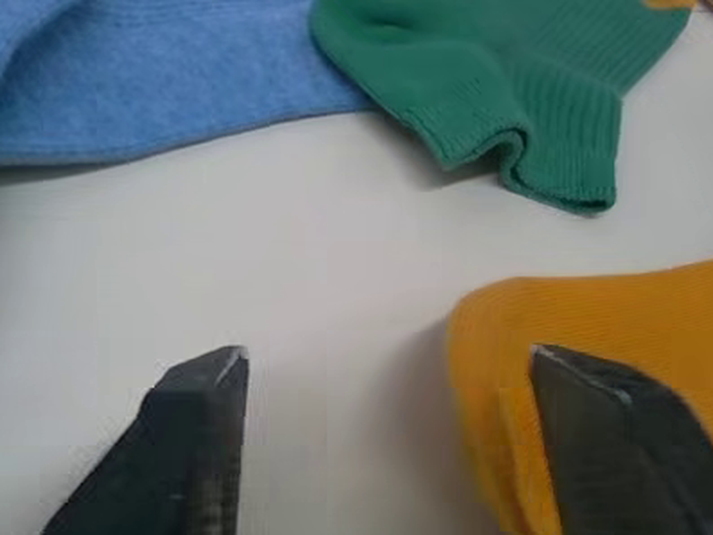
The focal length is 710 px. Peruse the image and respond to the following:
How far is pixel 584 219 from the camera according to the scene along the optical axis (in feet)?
0.622

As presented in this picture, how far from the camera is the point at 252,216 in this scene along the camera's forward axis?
5.98 inches

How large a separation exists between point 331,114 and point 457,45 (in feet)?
0.132

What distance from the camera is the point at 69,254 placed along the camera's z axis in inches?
5.12

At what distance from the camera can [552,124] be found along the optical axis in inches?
7.88

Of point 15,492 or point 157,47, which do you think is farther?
point 157,47

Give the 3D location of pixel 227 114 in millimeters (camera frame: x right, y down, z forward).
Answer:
(-31, -36, 168)

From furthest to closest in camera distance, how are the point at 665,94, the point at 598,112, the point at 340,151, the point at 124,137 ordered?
the point at 665,94
the point at 598,112
the point at 340,151
the point at 124,137

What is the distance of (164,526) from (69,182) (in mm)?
101

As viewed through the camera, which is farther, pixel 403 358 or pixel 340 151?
pixel 340 151

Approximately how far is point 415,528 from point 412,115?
101mm

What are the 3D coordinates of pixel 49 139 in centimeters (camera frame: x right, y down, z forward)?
(-6.2, -2.6, 14.1)

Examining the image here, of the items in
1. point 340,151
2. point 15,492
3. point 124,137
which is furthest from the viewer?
point 340,151

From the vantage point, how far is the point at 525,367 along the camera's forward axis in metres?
0.120

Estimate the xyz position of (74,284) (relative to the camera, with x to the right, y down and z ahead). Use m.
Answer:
(-0.051, 0.003, 0.126)

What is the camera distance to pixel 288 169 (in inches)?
6.55

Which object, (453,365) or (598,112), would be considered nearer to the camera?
(453,365)

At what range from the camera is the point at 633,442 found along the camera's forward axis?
0.227 ft

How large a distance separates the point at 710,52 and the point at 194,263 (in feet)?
0.852

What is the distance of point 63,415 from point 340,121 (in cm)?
10.7

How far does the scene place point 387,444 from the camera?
12.3 centimetres

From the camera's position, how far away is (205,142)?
16.4cm

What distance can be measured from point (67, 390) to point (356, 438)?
0.160ft
